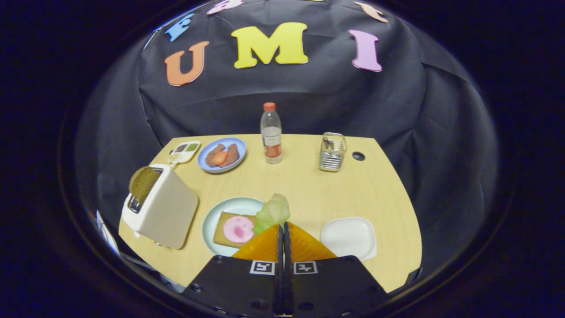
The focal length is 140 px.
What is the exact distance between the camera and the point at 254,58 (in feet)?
1.559

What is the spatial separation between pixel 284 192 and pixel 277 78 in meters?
0.568

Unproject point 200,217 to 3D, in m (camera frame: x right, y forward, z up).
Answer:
(-0.247, 0.321, -0.187)

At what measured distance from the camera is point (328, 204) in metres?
0.366

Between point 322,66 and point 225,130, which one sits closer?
point 322,66

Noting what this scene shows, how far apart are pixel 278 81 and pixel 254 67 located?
145mm

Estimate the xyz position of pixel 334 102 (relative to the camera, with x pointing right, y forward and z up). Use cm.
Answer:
(24.0, 63.2, 33.9)

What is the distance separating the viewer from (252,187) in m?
0.417

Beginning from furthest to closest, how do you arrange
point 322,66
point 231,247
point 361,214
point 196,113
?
1. point 196,113
2. point 322,66
3. point 361,214
4. point 231,247

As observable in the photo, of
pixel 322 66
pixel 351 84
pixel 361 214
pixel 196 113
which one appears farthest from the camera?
pixel 196 113

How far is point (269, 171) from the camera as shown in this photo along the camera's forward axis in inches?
18.64

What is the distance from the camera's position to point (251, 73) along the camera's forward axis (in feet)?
1.744

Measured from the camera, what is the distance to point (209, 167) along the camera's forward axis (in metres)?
0.473

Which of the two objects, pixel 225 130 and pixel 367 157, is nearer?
pixel 367 157

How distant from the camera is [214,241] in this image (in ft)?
0.806

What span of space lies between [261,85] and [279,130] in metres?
0.369

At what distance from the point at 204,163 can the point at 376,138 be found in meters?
0.931

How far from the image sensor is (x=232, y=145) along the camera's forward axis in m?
0.552

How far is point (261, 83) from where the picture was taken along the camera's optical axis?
0.574 meters

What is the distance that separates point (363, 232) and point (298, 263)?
30.8 centimetres

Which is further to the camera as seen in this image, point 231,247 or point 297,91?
point 297,91

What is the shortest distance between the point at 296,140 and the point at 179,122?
2.462 ft

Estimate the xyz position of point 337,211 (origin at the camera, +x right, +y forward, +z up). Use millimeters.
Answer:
(135, 344, -156)
